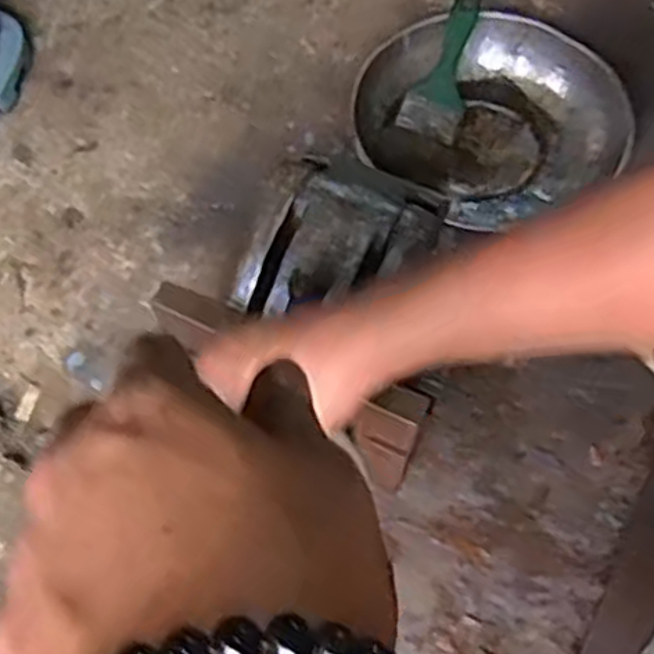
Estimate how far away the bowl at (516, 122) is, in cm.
81.6
